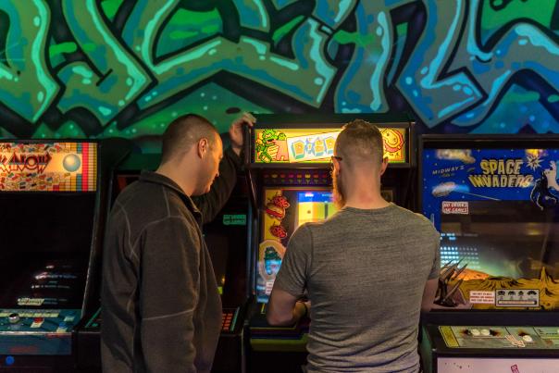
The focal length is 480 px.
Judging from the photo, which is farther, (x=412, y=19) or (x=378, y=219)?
(x=412, y=19)

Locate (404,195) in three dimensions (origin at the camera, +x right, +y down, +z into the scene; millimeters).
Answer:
(701, 52, 2678)

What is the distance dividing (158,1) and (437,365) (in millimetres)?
3284

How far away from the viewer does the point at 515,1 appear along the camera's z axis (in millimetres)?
3695

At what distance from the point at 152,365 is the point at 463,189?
1788 millimetres

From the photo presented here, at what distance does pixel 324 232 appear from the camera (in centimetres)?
171

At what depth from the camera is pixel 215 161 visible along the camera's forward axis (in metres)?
2.13

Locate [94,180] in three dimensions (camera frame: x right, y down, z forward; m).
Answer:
(-1.13, -0.04, 2.94)

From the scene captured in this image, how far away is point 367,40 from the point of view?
373 centimetres

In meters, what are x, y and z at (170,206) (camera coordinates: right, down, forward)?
(-0.41, 0.08, 1.82)

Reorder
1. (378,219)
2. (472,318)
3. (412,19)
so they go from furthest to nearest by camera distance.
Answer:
1. (412,19)
2. (472,318)
3. (378,219)

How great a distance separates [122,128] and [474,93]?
2814mm

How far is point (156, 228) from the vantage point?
1760 mm

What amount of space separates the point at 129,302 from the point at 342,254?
2.66 ft

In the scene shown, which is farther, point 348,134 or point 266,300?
point 266,300

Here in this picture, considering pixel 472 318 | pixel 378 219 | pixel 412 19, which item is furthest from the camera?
pixel 412 19

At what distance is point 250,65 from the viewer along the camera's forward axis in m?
3.80

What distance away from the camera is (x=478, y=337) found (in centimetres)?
235

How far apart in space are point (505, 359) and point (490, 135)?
3.63 feet

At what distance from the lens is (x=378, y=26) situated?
372cm

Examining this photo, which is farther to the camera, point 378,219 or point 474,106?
point 474,106

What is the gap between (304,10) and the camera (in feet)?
12.3

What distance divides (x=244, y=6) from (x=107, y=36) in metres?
1.14
